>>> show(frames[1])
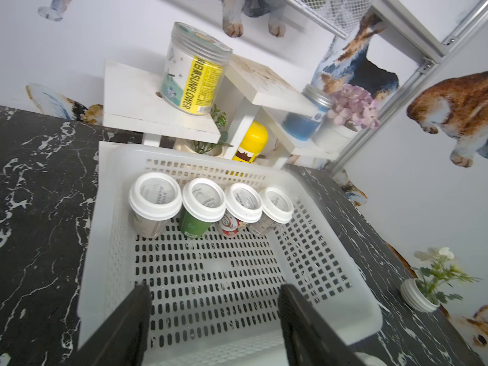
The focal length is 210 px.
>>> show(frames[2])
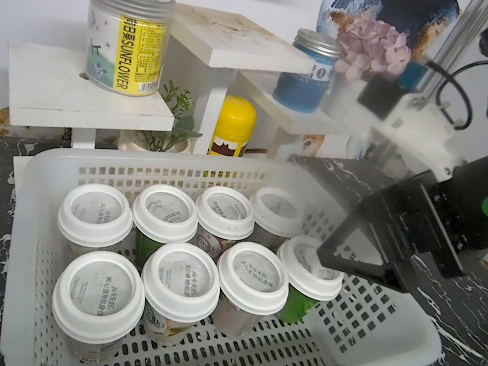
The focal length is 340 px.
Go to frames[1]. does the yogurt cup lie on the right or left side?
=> left
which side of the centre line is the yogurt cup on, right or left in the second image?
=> left
